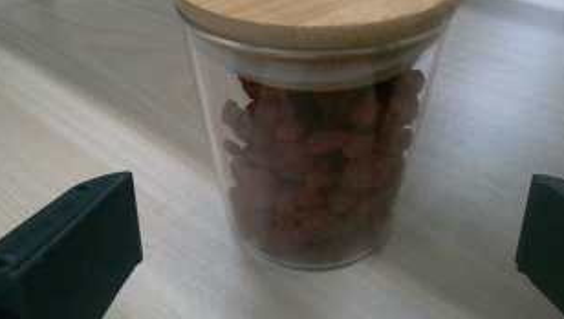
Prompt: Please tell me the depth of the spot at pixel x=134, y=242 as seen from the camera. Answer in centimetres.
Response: 9.3 centimetres

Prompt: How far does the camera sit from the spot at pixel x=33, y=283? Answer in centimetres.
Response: 6.0 centimetres

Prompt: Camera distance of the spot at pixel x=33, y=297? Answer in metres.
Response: 0.060 metres

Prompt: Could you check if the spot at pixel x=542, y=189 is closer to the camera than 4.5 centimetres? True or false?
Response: False

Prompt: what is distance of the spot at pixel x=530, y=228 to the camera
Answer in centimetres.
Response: 8.7 centimetres

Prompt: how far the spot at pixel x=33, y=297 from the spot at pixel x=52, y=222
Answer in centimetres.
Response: 1.4 centimetres

